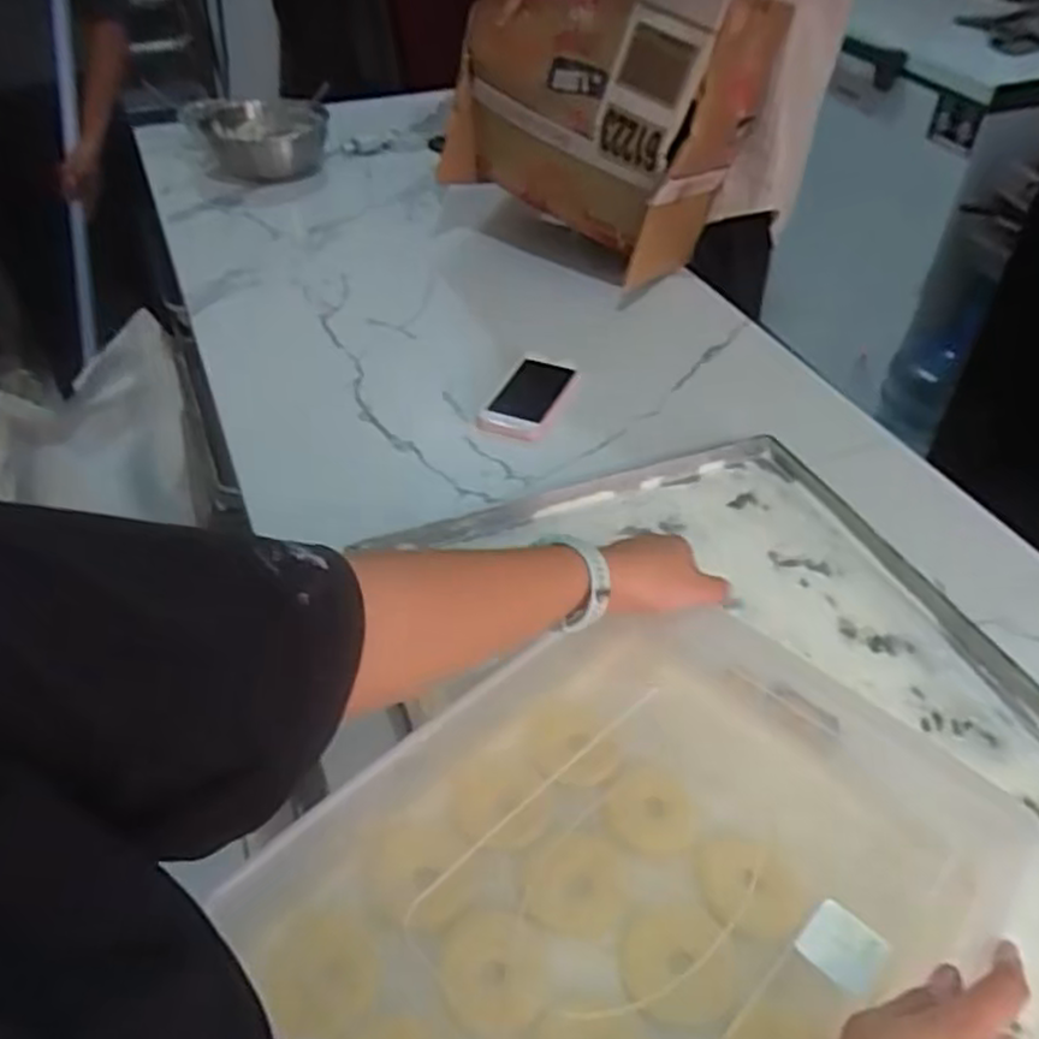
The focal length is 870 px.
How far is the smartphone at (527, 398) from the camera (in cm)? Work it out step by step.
Edges: (550, 361), (501, 433)
True size across the view ≈ 9.1 cm
Size in pixels = sqrt((550 - 501)^2 + (433 - 361)^2) = 87 px
Depth = focal length * true size / size in pixels = 870 * 9.1 / 87 = 91.0 cm
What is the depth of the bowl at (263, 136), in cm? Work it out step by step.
Edges: (180, 118), (328, 118)
True size across the view ≈ 23.8 cm
Size in pixels = 328 - 180 = 148 px
Depth = focal length * true size / size in pixels = 870 * 23.8 / 148 = 139.9 cm
